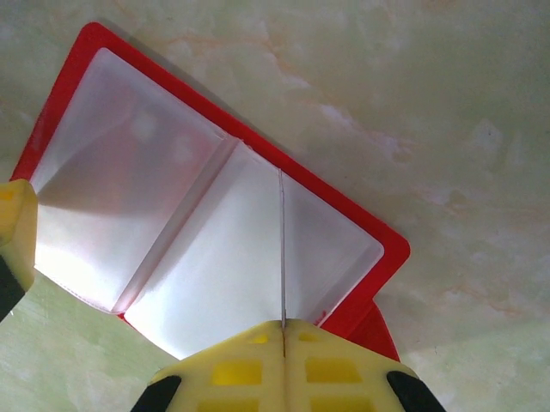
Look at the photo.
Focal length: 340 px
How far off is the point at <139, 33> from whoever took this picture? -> It's 0.134 meters away.
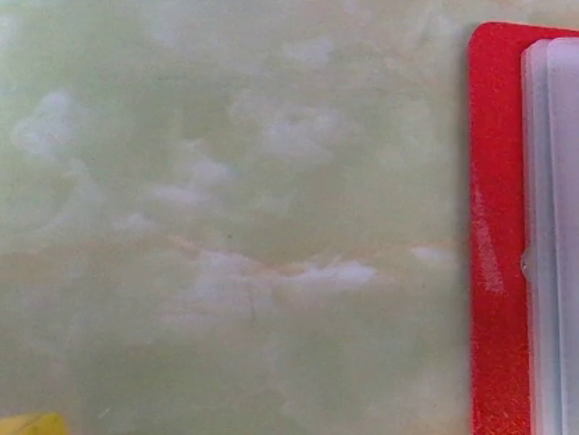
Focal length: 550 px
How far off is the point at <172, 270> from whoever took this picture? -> It's 0.106 meters away.
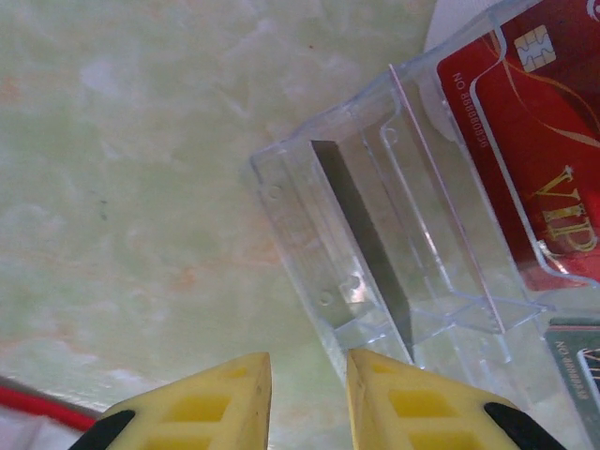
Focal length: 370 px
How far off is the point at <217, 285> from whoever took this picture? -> It's 0.189 meters away.
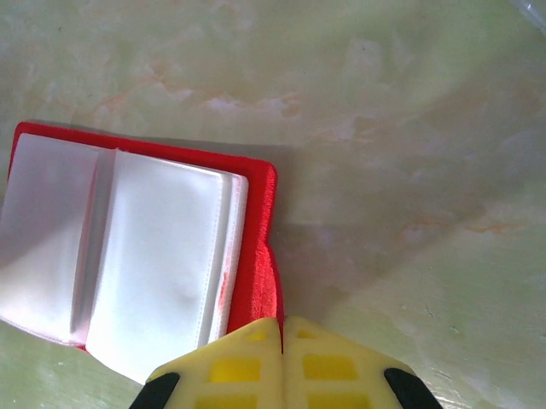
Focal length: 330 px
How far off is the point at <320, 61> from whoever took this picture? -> It's 0.126 meters away.
